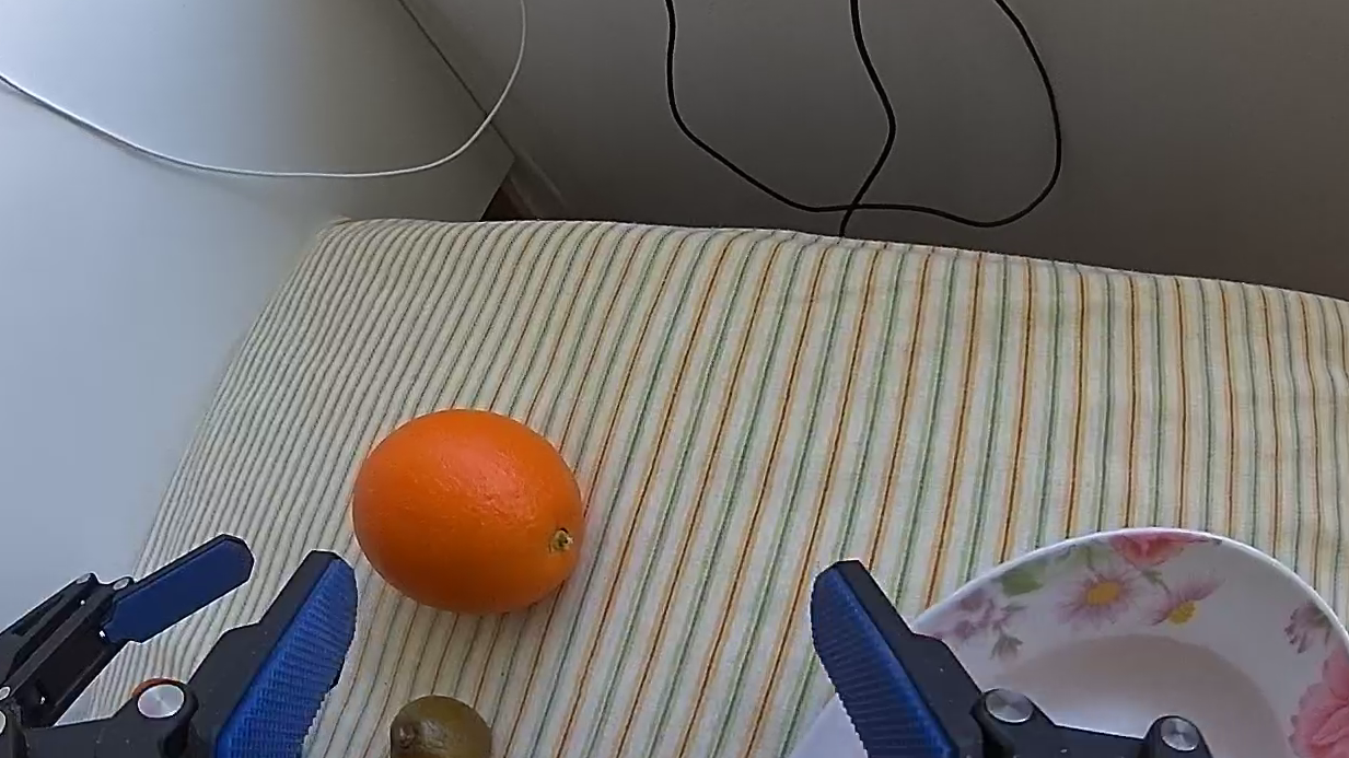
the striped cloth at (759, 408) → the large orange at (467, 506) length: 9.6 centimeters
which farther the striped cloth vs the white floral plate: The striped cloth
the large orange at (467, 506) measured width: 7.2 centimeters
